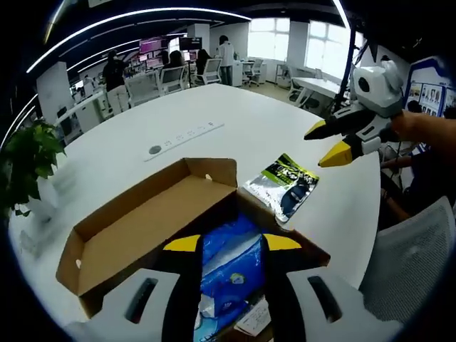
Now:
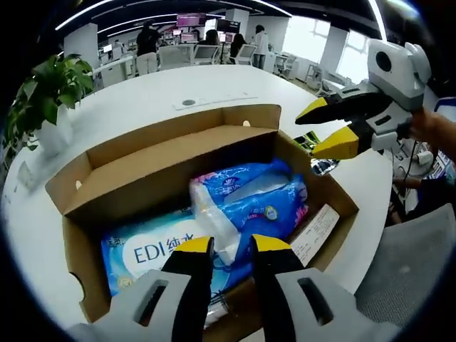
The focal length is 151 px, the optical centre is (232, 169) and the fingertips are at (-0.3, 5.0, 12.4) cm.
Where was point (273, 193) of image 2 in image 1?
[240, 259]
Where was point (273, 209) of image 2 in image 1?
[240, 275]
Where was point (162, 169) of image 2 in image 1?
[146, 252]
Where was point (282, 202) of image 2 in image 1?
[248, 267]
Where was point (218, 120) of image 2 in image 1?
[184, 171]
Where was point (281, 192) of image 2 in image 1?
[247, 257]
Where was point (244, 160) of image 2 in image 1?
[211, 227]
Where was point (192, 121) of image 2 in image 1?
[158, 179]
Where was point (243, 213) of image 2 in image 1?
[211, 286]
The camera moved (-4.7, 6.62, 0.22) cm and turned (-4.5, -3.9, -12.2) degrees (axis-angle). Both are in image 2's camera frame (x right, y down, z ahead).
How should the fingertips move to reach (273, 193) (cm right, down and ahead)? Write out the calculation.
Same point in image 1: (240, 259)
Lens distortion: too large to triangulate
Estimated depth ≈ 15.3 cm
Right of the camera ≈ 4.3 cm
Down from the camera ≈ 2.5 cm
Offset = (right, down, depth) − fingertips = (4.3, 2.5, 15.3) − (-0.3, 5.0, 12.4) = (4.6, -2.5, 2.9) cm
Between the fingers? no
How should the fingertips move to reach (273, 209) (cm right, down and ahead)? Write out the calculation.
Same point in image 1: (240, 275)
Lens distortion: too large to triangulate
Estimated depth ≈ 14.2 cm
Right of the camera ≈ 4.1 cm
Down from the camera ≈ 4.0 cm
Offset = (right, down, depth) − fingertips = (4.1, 4.0, 14.2) − (-0.3, 5.0, 12.4) = (4.4, -1.0, 1.8) cm
Between the fingers? no
